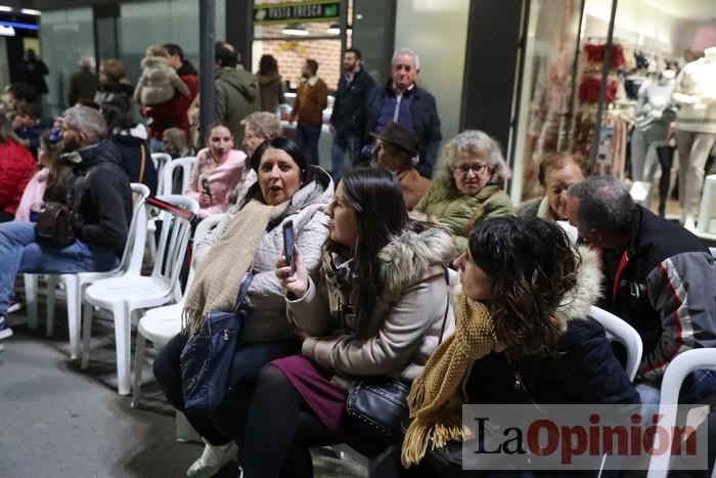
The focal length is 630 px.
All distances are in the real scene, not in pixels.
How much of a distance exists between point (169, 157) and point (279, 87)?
7.67ft

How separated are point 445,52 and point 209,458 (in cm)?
434

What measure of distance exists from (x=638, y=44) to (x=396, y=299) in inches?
164

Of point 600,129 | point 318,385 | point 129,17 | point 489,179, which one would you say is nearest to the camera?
point 318,385

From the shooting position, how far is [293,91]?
720cm

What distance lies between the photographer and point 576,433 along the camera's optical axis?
1420 millimetres

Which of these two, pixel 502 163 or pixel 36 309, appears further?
pixel 36 309

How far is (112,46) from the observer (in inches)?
397

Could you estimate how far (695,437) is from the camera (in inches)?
58.7

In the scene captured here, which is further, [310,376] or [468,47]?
[468,47]

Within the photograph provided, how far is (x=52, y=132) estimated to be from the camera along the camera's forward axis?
3.45 m

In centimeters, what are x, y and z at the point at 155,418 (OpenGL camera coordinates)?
(-81, -72, -254)

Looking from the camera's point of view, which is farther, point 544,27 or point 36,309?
point 544,27

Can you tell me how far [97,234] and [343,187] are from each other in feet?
5.52

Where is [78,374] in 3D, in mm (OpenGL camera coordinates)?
(-1278, -617, -2895)

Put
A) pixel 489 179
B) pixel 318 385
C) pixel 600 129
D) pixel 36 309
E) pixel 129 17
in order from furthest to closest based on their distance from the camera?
1. pixel 129 17
2. pixel 600 129
3. pixel 36 309
4. pixel 489 179
5. pixel 318 385

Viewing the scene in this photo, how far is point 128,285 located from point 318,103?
3.52 metres

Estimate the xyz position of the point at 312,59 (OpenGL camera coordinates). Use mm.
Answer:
(-455, 1789, -6332)

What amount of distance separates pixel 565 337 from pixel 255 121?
246 centimetres

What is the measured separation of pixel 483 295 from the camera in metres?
1.39

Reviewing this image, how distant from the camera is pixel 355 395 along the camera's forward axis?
1.62 meters

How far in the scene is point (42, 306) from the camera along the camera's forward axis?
3.75 metres

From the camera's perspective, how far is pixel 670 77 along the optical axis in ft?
15.5
